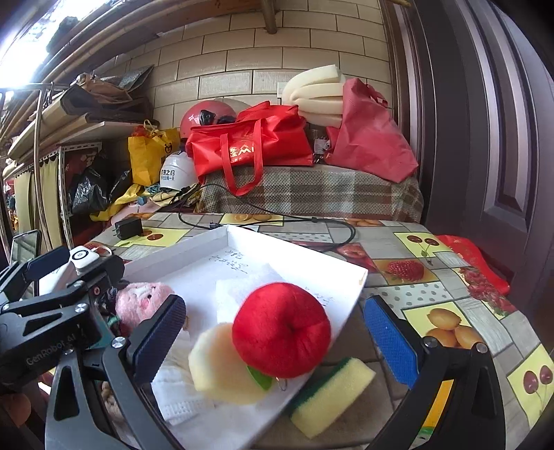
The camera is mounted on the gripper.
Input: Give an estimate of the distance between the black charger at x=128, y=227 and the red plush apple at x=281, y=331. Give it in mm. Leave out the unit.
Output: 460
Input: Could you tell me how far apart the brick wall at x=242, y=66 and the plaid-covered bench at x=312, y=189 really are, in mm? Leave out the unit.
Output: 724
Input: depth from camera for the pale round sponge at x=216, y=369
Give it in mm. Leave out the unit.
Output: 115
